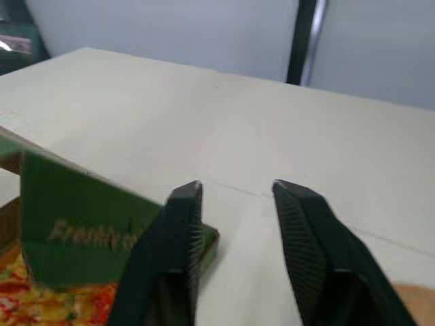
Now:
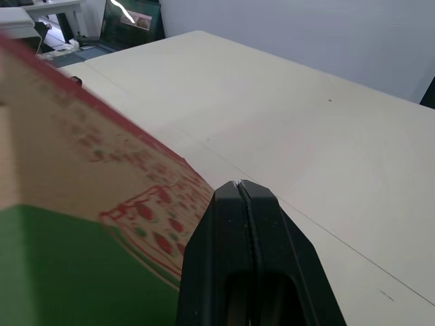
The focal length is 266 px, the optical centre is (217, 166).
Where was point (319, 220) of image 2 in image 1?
[215, 182]
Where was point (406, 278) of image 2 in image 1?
hidden
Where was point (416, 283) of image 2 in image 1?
hidden
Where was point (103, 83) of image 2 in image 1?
out of view
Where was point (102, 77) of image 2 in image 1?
out of view
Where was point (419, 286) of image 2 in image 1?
hidden
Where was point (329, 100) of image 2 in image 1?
[214, 91]
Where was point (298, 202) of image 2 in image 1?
[196, 173]
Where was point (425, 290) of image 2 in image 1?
hidden
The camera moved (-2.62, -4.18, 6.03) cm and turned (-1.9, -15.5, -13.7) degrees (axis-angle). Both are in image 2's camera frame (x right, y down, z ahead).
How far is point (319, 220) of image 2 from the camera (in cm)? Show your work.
Match in image 1: (215, 182)
Lens distortion: small
With the camera's turn undone = (215, 182) rotated by (1.9, 15.5, 13.7) degrees = (285, 181)
Parallax in y = 181 - 220 = -39 px
Pixels from centre = 181 - 166 = 15 px
Depth = (focal length × move down - pixels from centre × move ahead) / parallax = (266 × (-4.18) - 15 × 6.03) / (-39) = (-1111.88 - 90.45) / (-39) = -1202.33 / (-39) = 30.8 cm
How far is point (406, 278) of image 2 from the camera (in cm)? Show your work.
Match in image 1: hidden, so can't triangulate
Depth by eye ≈ 26.3 cm
